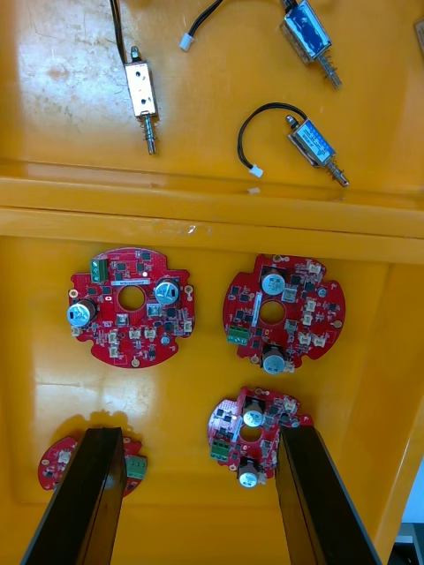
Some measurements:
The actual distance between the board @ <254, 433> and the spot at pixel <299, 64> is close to 28.5 centimeters.
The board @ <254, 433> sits 30.1 centimeters from the camera.
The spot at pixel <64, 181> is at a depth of 17.6 centimeters.
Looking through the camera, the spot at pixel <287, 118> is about 22.3 centimeters away.
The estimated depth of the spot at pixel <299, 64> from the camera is 22.0 centimeters.
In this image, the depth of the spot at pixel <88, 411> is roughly 29.4 centimeters.
